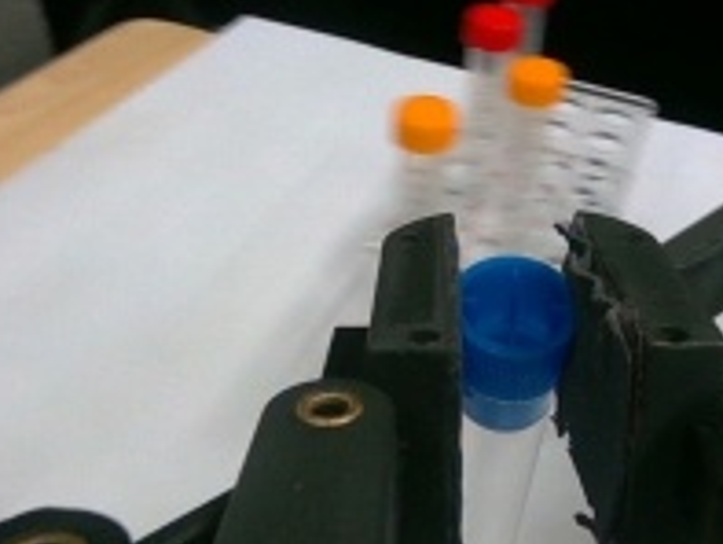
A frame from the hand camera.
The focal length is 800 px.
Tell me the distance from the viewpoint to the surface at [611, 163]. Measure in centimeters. approx. 33 cm
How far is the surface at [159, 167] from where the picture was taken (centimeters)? approx. 44 cm
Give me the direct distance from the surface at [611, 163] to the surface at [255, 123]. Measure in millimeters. approx. 228 mm
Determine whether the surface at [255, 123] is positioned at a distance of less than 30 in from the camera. yes
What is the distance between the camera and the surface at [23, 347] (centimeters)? approx. 34 cm
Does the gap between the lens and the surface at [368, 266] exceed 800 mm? no
